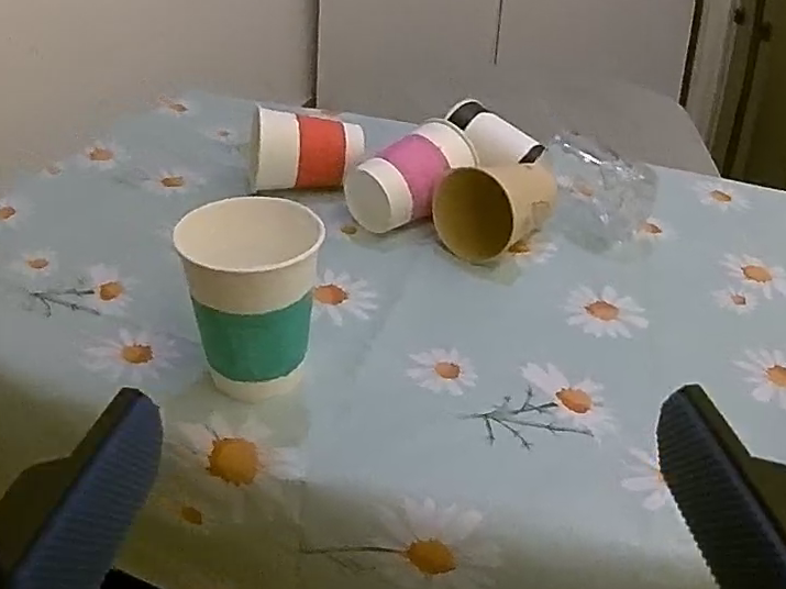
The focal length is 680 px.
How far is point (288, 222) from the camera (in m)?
0.348
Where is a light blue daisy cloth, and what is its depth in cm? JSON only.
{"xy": [457, 512], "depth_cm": 28.7}
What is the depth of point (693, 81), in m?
1.597
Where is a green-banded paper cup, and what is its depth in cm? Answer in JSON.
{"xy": [275, 278], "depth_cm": 30.5}
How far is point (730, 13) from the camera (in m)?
1.340
